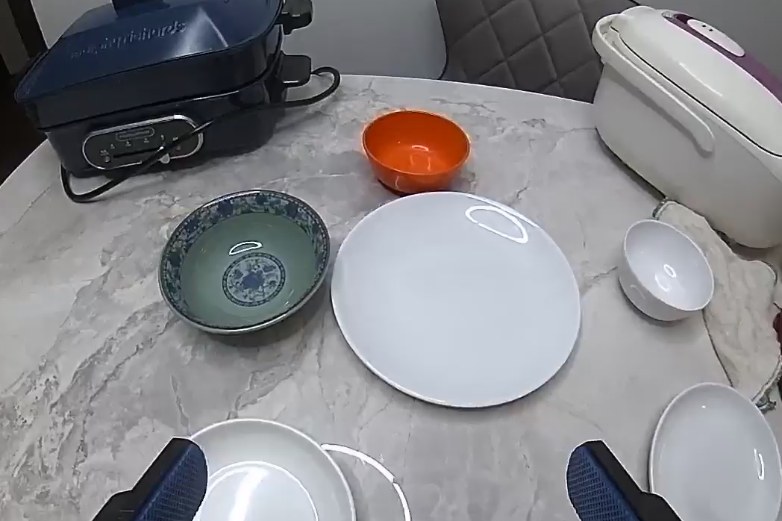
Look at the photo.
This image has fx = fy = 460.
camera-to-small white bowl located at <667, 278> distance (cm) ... 43
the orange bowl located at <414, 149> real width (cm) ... 11
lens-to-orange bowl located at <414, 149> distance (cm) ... 50
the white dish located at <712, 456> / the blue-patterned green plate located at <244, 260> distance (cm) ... 48
